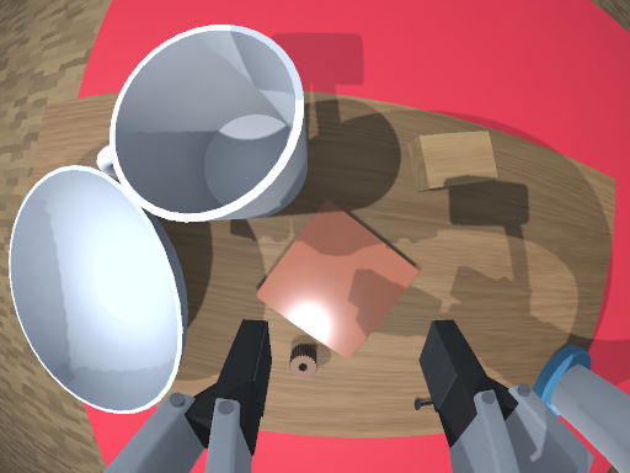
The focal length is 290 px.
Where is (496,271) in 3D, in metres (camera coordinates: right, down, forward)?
(0.156, 0.030, 0.215)

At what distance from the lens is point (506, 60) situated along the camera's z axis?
202 millimetres

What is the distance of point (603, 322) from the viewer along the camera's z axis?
8.81 inches

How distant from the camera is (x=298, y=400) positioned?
0.22 m

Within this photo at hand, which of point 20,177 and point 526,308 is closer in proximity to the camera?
point 526,308

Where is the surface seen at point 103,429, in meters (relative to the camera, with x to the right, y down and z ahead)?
(-0.248, 0.227, 0.225)

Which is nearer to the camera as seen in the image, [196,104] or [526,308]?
[196,104]

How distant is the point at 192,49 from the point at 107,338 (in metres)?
0.24

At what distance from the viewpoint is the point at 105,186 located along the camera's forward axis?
0.17 metres

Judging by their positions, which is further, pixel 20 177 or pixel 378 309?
pixel 20 177

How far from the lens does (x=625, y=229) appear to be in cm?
21.6

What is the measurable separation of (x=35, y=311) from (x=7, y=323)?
2134 mm

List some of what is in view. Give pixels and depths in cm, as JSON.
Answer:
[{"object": "bowl", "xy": [99, 290], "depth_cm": 20.8}, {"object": "gear", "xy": [303, 356], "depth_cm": 19.7}, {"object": "block", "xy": [452, 159], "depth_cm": 18.2}, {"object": "tile", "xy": [336, 281], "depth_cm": 20.4}, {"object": "mug", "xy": [211, 128], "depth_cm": 18.8}]

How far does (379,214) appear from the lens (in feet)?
0.69

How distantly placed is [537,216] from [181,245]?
308mm

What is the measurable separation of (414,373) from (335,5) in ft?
1.07

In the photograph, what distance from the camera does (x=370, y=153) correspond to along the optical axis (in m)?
0.21

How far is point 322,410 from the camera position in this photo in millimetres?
222
